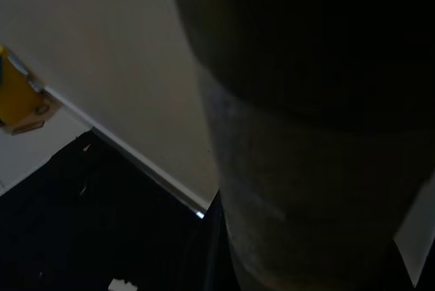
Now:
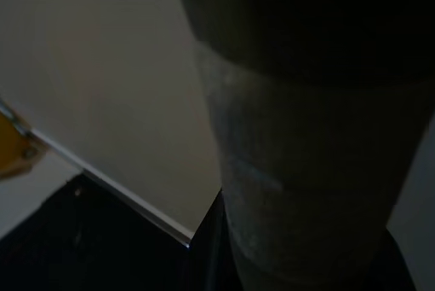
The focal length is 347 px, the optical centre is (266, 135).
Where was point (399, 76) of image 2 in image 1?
on the gripper
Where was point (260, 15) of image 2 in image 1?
on the gripper
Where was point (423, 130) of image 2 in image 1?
on the gripper
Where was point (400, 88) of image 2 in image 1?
on the gripper
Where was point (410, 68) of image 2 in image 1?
on the gripper
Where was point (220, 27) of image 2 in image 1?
on the gripper
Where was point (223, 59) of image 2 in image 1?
on the gripper
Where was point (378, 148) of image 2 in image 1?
on the gripper
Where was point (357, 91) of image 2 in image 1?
on the gripper
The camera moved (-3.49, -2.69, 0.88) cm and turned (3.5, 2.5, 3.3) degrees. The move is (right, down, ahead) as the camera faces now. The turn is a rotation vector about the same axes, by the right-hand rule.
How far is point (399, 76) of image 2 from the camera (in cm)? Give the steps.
Same point in image 1: it moves with the camera, so can't triangulate
Depth: about 4.5 cm
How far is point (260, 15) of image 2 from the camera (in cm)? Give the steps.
Same point in image 1: it moves with the camera, so can't triangulate
Depth: about 4.4 cm
